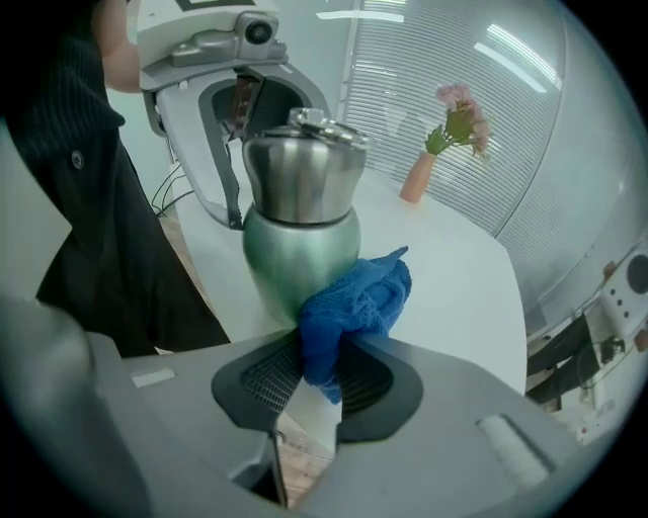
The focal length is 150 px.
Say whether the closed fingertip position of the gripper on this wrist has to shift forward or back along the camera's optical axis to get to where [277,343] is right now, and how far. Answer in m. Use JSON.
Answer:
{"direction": "back", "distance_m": 0.027}

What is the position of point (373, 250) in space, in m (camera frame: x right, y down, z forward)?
(0.069, -0.006, 0.206)

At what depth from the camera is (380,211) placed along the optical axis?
28.4cm

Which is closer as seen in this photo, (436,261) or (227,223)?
(227,223)

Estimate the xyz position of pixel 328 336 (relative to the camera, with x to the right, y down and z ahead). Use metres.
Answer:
(0.003, 0.052, 0.090)

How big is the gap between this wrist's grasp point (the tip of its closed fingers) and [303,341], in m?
0.016

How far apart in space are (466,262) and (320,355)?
298 millimetres

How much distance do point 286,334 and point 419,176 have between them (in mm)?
407

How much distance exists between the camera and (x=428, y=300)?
6.35 inches

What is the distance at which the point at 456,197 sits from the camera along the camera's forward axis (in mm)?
631

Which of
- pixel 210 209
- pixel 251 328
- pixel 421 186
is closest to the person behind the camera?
pixel 210 209

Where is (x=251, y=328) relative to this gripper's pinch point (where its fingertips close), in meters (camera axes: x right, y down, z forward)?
(-0.058, 0.014, 0.016)

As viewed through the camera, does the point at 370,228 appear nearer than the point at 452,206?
Yes

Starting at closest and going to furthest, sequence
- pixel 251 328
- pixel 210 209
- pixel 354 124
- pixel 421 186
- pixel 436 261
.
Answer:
pixel 210 209 → pixel 251 328 → pixel 436 261 → pixel 421 186 → pixel 354 124

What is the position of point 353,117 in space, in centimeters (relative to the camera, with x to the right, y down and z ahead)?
(14.7, -66.0, 58.3)

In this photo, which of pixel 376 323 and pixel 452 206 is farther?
pixel 452 206

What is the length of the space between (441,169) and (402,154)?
8.41 inches

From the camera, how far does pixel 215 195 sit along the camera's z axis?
62 mm

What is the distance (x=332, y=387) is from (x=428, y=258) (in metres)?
0.219

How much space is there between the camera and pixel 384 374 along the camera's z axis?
0.054m

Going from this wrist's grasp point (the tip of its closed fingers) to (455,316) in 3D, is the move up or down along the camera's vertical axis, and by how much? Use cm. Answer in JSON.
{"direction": "down", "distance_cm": 2.4}

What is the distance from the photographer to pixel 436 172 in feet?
1.984

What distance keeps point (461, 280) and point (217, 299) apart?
1.069 ft

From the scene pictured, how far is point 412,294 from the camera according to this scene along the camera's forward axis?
0.165 metres

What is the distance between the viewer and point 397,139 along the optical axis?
22.92 inches

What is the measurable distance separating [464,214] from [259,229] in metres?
1.026

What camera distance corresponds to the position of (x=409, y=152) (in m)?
0.599
